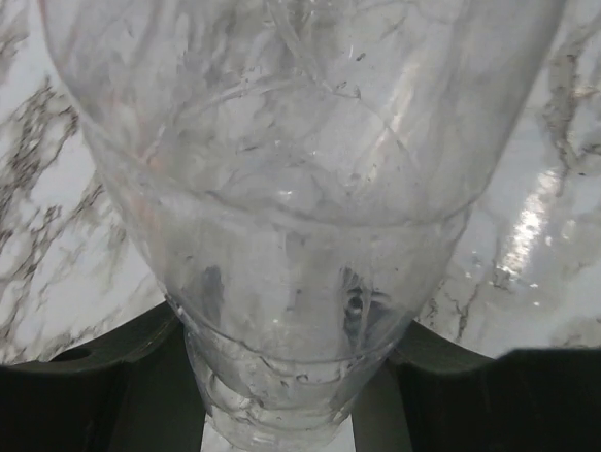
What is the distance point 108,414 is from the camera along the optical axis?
0.06m

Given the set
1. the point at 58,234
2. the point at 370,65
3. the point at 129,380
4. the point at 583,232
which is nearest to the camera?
the point at 129,380

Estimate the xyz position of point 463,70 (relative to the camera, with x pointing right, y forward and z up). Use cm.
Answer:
(10.1, 24.9, 9.6)

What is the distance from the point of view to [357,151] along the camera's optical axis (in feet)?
0.80

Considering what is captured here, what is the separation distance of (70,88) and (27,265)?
0.438 feet

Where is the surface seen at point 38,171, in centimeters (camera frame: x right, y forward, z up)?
(-19.2, 29.2, 4.0)

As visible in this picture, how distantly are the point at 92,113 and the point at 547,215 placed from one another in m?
0.30

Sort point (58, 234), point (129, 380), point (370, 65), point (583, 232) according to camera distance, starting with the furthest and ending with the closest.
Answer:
point (58, 234) → point (370, 65) → point (583, 232) → point (129, 380)

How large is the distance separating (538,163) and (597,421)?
23.3 centimetres

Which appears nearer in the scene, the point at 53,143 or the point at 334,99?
the point at 334,99

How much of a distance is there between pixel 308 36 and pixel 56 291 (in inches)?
9.49

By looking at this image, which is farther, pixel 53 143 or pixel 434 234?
pixel 53 143

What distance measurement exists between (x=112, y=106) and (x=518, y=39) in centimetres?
26.5

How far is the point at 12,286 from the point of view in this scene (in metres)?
0.28

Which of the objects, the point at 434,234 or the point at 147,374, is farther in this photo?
the point at 434,234

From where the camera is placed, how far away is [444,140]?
0.24 metres

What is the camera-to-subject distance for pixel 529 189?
0.23 m

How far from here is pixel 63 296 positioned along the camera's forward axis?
27.1cm

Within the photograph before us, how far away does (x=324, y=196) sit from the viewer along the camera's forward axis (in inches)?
9.32

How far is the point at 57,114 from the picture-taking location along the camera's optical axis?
0.976 ft

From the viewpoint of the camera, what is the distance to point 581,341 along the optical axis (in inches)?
8.38

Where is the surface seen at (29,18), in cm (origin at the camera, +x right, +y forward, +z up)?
(-21.7, 31.8, 16.6)

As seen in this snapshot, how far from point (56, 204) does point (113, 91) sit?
9.0 centimetres
